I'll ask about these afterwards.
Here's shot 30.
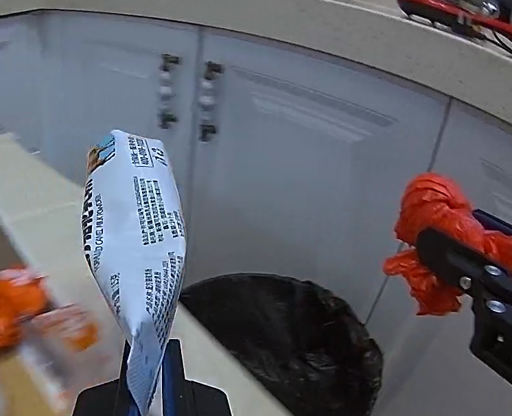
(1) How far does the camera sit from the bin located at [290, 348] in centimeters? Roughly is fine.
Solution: 54
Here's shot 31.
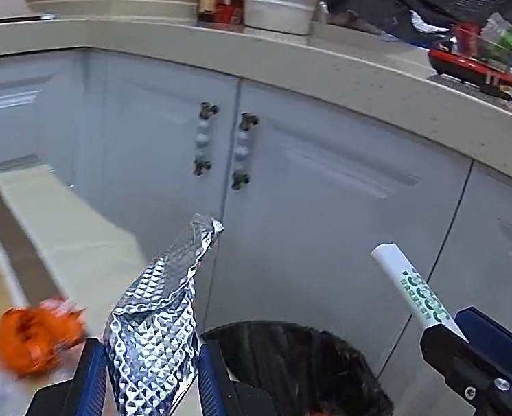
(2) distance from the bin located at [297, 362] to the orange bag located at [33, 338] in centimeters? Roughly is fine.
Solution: 41
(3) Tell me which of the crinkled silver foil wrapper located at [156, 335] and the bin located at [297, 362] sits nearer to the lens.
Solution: crinkled silver foil wrapper
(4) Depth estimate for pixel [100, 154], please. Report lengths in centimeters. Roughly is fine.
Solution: 86
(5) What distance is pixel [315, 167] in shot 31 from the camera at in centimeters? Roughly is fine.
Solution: 57
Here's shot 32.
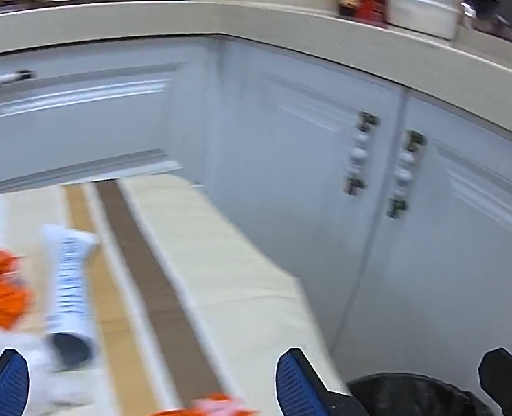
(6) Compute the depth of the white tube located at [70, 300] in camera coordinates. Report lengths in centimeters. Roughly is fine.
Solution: 22
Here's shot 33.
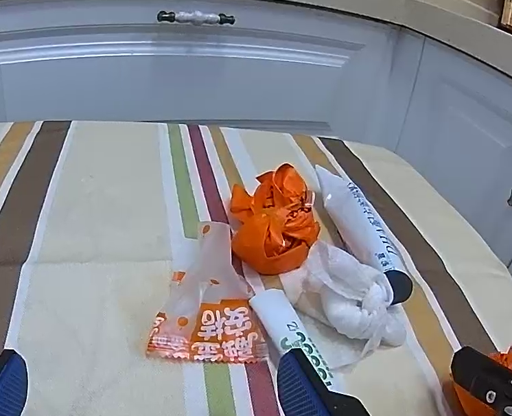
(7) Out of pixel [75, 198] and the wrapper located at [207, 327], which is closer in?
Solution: wrapper located at [207, 327]
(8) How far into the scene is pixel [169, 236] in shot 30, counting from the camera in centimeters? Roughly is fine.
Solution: 12
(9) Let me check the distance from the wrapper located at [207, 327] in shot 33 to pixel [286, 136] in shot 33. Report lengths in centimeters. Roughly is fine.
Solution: 28
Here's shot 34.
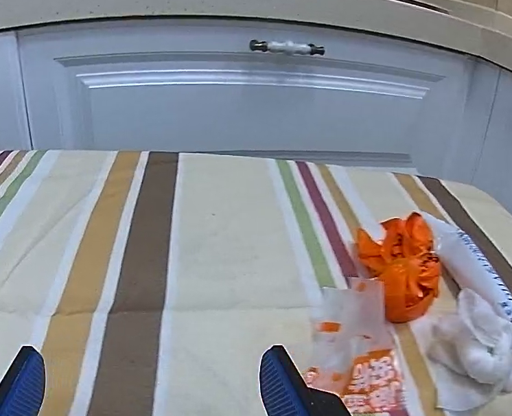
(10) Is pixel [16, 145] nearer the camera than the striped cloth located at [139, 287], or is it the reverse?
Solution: striped cloth located at [139, 287]
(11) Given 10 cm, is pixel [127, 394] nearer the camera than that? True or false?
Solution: false
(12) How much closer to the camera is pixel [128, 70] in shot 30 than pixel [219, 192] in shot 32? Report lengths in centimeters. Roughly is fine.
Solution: 25
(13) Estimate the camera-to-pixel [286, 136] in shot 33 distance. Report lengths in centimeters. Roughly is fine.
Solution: 44
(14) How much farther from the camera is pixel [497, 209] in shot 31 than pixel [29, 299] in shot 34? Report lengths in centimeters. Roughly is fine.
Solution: 21
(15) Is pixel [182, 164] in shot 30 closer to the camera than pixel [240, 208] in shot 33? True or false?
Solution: false
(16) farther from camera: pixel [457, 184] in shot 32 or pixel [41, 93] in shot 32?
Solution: pixel [41, 93] in shot 32
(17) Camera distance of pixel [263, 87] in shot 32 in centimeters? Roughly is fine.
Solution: 71
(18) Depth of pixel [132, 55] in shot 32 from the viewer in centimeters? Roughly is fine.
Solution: 66
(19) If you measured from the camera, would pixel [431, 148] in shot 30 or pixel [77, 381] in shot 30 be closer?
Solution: pixel [77, 381] in shot 30
